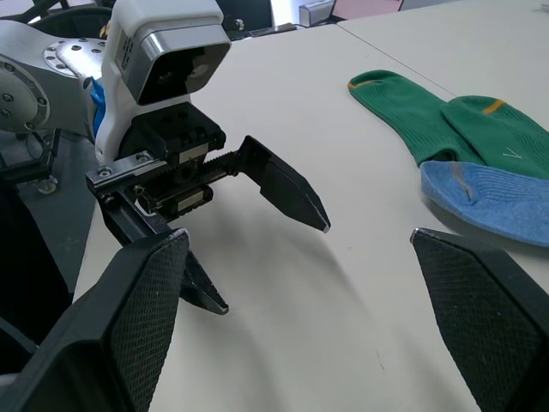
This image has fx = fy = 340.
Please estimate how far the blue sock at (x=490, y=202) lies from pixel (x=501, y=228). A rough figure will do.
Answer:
about 3 cm
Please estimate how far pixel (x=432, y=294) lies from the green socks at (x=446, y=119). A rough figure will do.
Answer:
about 29 cm
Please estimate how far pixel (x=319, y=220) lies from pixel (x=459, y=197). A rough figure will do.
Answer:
about 13 cm
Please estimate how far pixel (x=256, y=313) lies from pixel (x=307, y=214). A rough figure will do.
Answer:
about 6 cm
